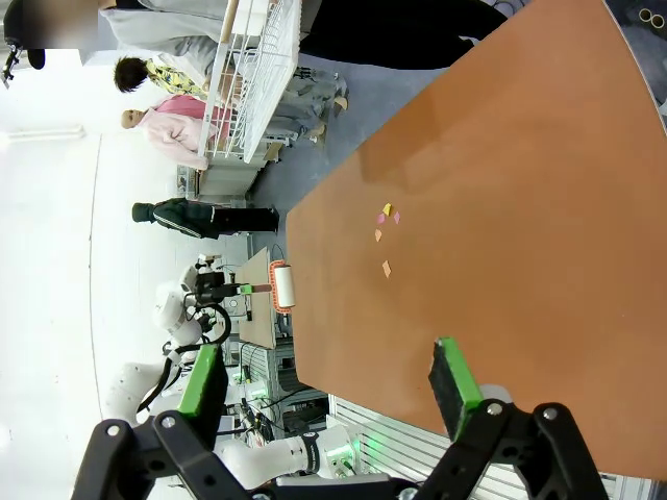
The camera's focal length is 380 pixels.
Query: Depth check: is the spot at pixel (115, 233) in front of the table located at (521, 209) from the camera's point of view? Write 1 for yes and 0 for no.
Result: 0
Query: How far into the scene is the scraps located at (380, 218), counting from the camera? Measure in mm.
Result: Approx. 843 mm.
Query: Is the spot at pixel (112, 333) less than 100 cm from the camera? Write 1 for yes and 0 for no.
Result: 0
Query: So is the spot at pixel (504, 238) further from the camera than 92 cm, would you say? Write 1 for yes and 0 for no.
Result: 0
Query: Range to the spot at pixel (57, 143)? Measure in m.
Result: Approx. 3.131 m.
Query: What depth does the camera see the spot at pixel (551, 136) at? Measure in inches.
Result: Approx. 16.0 in.
